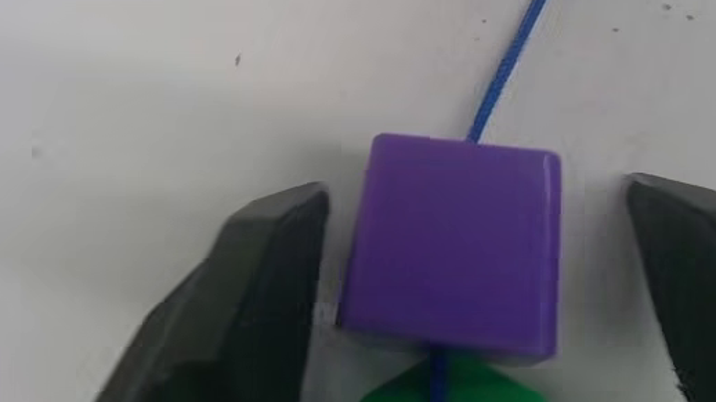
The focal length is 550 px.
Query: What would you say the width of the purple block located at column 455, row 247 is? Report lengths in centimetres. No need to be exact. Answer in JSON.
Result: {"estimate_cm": 3}
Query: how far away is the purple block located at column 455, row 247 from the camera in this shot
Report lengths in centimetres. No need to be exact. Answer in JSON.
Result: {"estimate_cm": 8}
